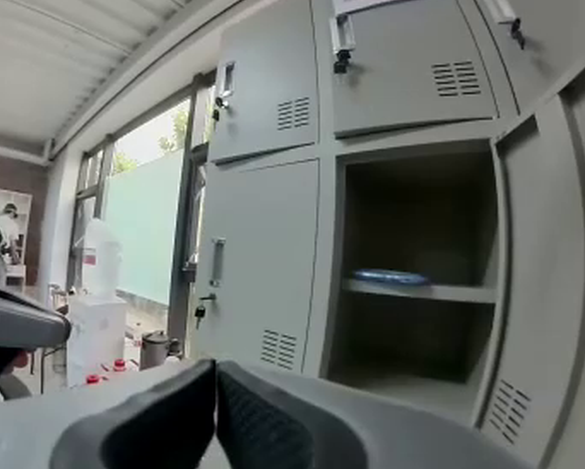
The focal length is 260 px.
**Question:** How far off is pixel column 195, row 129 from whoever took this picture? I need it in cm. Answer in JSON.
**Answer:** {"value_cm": 166}

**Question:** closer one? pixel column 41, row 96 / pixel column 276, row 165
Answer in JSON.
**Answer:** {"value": "pixel column 276, row 165"}

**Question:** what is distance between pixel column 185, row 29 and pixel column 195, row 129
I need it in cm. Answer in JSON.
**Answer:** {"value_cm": 70}

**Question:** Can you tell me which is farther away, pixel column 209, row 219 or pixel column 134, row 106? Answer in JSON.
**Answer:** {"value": "pixel column 134, row 106"}

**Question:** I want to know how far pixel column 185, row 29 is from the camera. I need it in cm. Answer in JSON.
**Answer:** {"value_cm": 138}

